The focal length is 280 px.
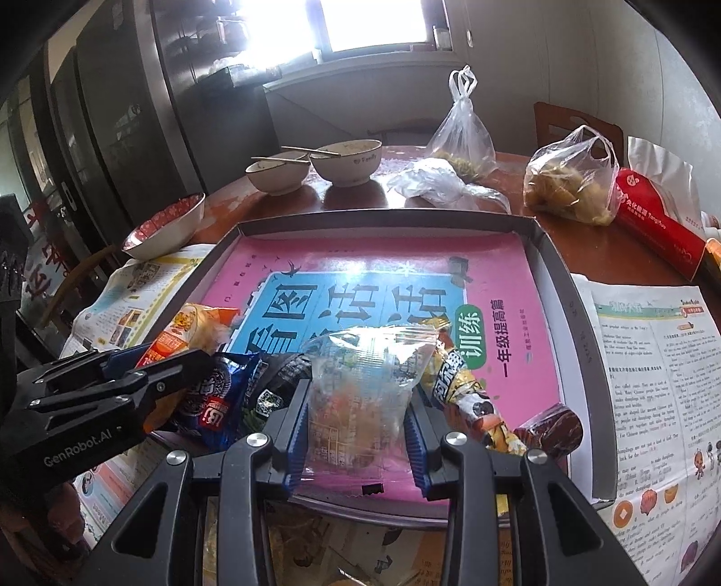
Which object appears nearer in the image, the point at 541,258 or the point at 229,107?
the point at 541,258

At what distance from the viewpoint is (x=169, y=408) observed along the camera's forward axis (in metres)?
0.127

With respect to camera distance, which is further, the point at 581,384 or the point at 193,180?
the point at 193,180

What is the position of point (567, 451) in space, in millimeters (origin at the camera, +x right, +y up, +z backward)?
(95, -62, -87)

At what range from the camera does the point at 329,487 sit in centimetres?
11.6

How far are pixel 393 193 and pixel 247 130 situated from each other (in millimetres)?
939

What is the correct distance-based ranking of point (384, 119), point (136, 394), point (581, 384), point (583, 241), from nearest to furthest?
point (136, 394) < point (581, 384) < point (583, 241) < point (384, 119)

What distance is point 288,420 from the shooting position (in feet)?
0.295

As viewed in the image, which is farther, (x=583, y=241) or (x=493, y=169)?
(x=493, y=169)

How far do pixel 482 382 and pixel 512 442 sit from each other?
0.191 ft

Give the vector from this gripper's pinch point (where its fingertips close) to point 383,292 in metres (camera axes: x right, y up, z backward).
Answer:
(0.018, 0.054, -0.076)

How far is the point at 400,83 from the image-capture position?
2.760ft

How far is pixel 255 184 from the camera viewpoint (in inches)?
15.62

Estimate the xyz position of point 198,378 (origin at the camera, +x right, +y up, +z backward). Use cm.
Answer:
(-9.1, -3.6, -13.7)

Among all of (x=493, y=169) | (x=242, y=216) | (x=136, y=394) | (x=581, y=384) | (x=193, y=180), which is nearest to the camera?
(x=136, y=394)

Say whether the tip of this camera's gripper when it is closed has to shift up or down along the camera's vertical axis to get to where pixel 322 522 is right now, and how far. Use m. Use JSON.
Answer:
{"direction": "down", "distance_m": 0.071}

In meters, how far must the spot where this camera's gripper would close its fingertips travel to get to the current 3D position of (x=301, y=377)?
0.029

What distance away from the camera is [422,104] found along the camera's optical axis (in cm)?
88.9

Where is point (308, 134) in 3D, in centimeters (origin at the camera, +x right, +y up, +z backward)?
(-23.2, 85.2, -108.2)

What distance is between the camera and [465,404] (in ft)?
0.351

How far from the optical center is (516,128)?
0.827m

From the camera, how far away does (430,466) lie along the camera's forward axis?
0.070 metres

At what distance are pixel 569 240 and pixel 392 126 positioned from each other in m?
1.058

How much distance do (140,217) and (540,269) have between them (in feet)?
4.156

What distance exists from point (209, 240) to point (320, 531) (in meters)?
0.392

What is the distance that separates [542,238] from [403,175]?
179 millimetres

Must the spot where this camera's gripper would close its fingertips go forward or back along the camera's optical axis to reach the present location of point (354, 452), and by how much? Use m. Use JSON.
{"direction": "back", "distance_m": 0.035}
